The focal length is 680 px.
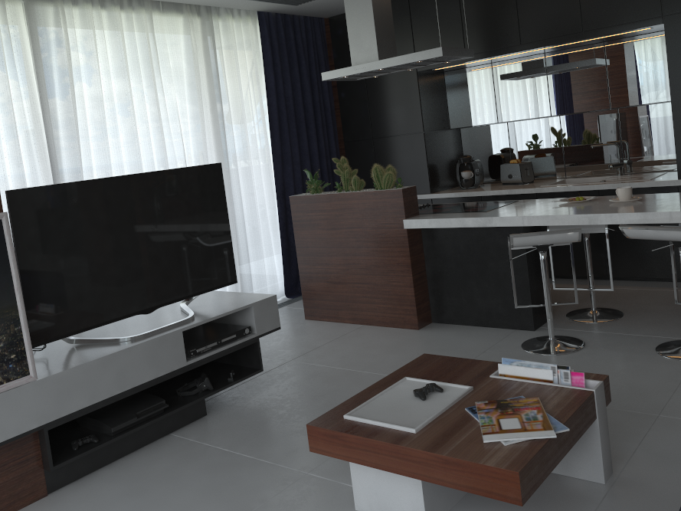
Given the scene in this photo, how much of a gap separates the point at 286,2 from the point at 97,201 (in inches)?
119

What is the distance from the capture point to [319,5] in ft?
19.1

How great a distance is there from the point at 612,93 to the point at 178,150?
11.5 ft

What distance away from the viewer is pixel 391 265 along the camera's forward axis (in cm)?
468

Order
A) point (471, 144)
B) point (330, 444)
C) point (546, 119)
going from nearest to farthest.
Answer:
point (330, 444) < point (546, 119) < point (471, 144)

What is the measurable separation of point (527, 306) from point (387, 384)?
68.0 inches

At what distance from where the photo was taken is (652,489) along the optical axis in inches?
95.6

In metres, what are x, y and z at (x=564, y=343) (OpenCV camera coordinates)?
(1.29, 0.50, 3.96)

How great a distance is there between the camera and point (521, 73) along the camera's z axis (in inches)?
230

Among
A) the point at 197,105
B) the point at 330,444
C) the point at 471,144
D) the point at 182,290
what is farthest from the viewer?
the point at 471,144

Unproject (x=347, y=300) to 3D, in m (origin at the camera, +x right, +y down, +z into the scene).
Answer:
(0.05, 0.33, 4.99)

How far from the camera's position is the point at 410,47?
5933 millimetres

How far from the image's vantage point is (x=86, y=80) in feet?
15.2

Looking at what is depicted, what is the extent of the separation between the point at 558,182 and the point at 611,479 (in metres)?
3.63

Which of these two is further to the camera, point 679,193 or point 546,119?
point 546,119

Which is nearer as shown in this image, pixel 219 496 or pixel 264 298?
pixel 219 496

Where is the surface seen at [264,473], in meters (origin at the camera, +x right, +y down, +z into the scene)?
(-0.31, 0.90, 2.90)

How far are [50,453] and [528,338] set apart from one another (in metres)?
2.70

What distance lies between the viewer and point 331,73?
16.2ft

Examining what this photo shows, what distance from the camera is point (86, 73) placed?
4623mm

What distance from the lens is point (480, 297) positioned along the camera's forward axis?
4.50m

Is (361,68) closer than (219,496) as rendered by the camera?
No

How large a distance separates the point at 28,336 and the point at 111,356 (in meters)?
0.40
